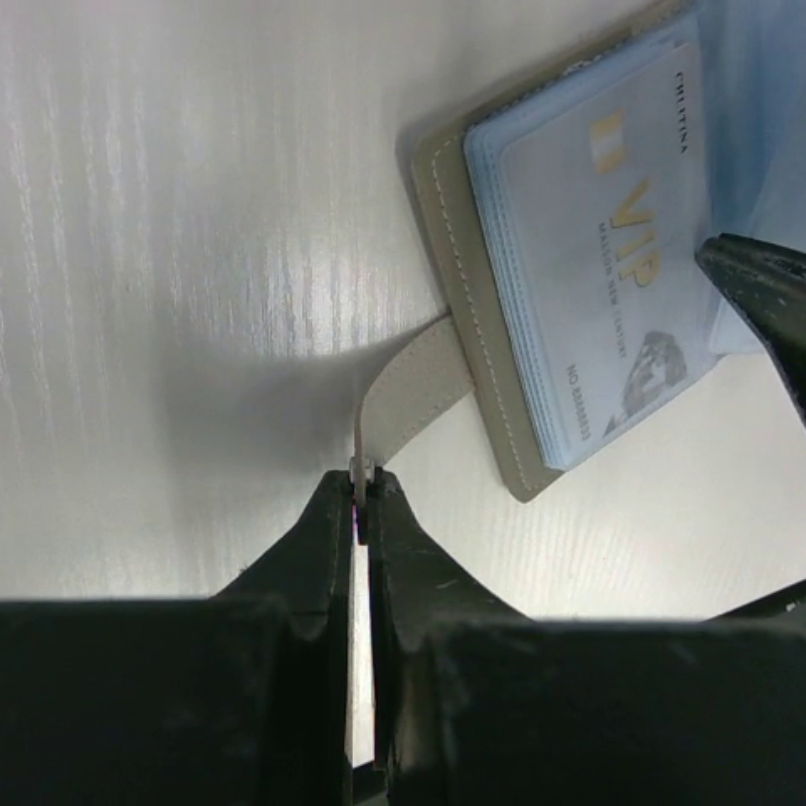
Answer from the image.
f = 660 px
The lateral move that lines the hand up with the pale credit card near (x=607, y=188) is 0.054 m to the right.
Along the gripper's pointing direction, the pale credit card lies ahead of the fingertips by 0.051 m.
